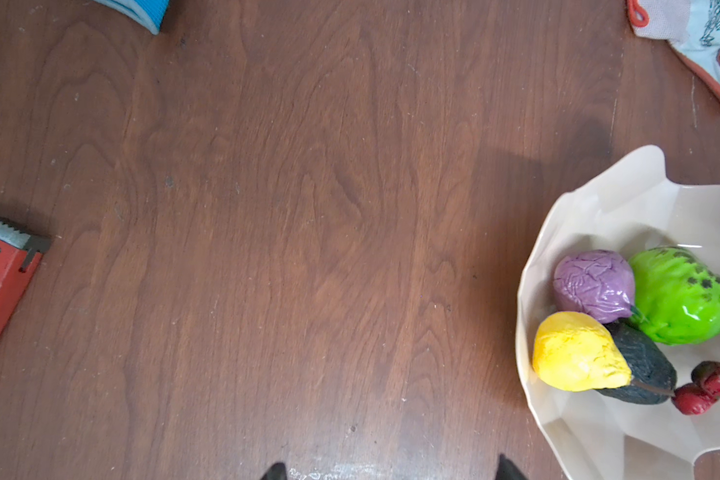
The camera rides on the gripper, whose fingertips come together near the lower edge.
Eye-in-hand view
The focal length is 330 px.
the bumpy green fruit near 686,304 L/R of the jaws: right
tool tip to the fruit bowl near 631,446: 276 mm
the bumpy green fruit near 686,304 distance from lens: 242 mm
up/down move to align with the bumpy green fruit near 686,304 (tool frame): 34 mm down
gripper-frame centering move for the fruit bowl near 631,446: 197 mm right; 148 mm down
